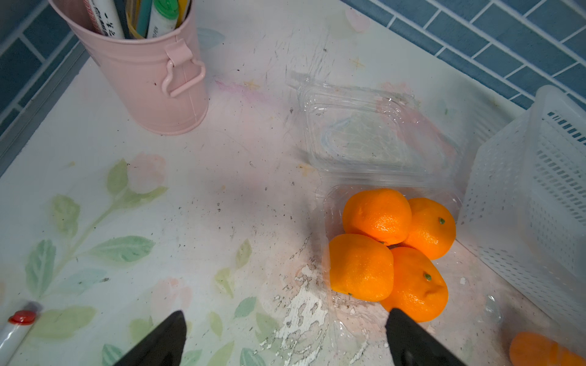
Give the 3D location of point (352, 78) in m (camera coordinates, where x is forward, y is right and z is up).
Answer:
(0.351, 0.114, 0.187)

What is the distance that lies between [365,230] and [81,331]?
0.954 feet

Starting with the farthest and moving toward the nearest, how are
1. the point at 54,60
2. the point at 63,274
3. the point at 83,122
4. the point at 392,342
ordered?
1. the point at 54,60
2. the point at 83,122
3. the point at 63,274
4. the point at 392,342

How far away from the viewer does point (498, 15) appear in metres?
0.372

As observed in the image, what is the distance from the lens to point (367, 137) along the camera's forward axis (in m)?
0.328

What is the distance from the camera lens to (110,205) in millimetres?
218

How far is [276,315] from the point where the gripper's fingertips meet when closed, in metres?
0.159

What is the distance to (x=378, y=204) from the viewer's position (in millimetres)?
229

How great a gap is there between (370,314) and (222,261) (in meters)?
0.195

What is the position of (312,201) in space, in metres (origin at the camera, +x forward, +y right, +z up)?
(0.277, 0.035, -0.008)

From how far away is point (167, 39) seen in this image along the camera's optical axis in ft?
0.504

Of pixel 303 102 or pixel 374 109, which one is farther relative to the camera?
pixel 374 109

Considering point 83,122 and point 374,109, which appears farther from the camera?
point 374,109

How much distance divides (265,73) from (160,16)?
0.183 metres

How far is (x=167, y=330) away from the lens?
78 mm

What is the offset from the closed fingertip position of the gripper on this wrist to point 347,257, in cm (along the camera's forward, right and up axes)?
(10.7, 6.0, -0.7)

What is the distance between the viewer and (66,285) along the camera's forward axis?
0.633 ft

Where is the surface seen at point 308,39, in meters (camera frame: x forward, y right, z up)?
(0.347, 0.038, 0.247)

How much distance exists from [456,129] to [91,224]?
57.2 centimetres

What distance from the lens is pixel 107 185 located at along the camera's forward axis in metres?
0.221

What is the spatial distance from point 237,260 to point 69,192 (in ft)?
0.609

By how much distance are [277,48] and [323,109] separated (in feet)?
0.385

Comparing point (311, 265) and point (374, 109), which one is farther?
point (374, 109)

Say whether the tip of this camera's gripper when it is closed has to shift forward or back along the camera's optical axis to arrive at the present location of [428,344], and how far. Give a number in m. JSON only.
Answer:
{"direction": "back", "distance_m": 0.026}

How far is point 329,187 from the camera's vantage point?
289 mm

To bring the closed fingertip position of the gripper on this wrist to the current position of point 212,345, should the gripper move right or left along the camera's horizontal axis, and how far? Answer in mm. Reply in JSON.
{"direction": "left", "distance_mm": 76}

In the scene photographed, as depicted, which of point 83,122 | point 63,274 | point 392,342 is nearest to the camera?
point 392,342
